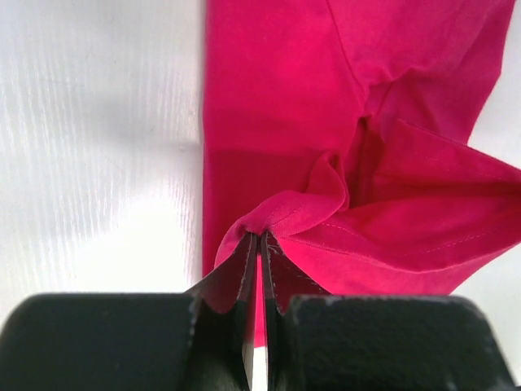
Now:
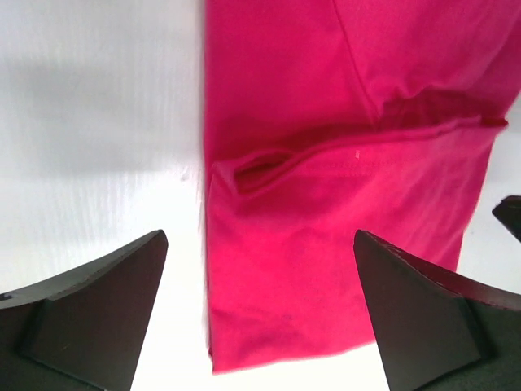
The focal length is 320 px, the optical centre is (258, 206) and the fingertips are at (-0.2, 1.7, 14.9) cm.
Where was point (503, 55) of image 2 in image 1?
[479, 43]
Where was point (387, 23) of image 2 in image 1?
[372, 12]
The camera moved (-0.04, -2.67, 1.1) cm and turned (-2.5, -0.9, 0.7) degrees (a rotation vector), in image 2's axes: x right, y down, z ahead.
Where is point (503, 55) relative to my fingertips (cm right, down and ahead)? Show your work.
Same point in image 1: (479, 43)
Lens distortion: small
With the camera's turn undone = (479, 43) rotated by (2.5, 0.9, -0.7) degrees = (490, 20)
Parallax in y = 20 - 55 = -35 px
Pixels from centre = 20 - 206 = -186 px
Depth = (focal length · move down - pixels from centre · move ahead) / parallax = (320 · (-2.67) - (-186) · 1.1) / (-35) = (-854.4 - (-204.6)) / (-35) = -649.8 / (-35) = 18.6 cm
Right of the camera ≈ 14.8 cm
Down from the camera ≈ -9.1 cm
From the fingertips = (right, down, depth) - fingertips = (14.8, -9.1, 18.6) - (-0.2, 1.7, 14.9) = (15.0, -10.8, 3.7) cm
Between the fingers? no
